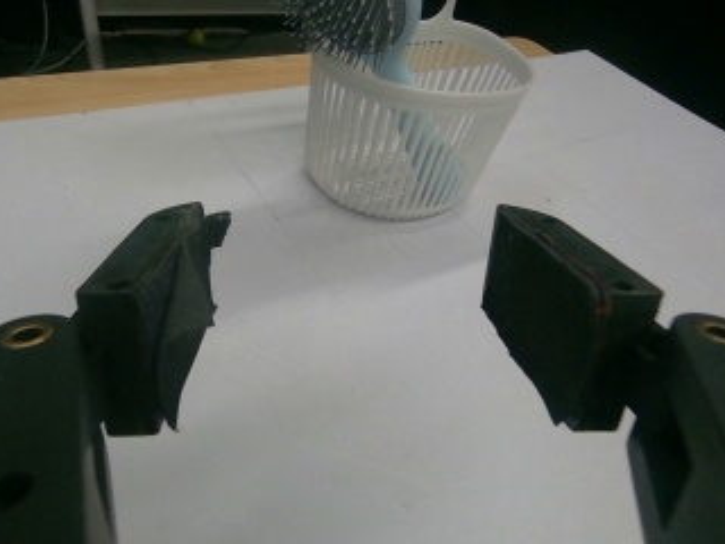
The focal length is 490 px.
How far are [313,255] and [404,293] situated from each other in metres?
0.058

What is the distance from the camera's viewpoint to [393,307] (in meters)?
0.279

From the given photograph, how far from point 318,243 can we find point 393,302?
59mm

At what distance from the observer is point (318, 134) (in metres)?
0.307

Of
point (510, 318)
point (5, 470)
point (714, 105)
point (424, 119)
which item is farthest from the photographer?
point (714, 105)

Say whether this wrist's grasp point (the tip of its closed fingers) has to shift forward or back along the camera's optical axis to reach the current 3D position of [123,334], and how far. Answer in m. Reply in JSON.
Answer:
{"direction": "back", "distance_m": 0.034}

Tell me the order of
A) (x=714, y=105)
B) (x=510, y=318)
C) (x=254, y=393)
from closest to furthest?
(x=510, y=318), (x=254, y=393), (x=714, y=105)

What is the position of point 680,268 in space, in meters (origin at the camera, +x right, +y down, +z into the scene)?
(0.227, -0.002, 0.368)

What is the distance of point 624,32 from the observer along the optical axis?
87.1 cm

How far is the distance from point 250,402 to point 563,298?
0.164 m

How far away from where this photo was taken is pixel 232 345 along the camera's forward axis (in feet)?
0.775

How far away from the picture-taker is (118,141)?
0.326 m

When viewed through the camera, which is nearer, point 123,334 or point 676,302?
point 123,334

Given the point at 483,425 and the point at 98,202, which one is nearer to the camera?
the point at 483,425

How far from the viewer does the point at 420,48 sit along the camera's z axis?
35.2 cm

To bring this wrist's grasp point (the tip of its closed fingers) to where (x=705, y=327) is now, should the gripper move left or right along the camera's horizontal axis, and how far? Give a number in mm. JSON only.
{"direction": "right", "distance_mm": 55}

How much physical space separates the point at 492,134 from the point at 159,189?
0.209 m

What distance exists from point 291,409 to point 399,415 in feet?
0.168

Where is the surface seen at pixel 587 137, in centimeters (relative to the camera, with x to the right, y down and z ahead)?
(21.4, -12.9, 48.7)

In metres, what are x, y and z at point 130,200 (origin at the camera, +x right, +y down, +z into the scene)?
(-0.141, -0.043, 0.288)

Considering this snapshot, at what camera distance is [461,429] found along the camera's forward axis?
235mm

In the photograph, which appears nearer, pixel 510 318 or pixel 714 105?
pixel 510 318

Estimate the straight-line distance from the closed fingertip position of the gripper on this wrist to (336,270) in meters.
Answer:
0.181

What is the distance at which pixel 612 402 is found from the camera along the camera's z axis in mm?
85

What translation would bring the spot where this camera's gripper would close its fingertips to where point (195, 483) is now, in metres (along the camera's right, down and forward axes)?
(-0.062, 0.088, 0.081)

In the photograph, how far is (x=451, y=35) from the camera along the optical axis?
34.7 centimetres

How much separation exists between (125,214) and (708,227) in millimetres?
440
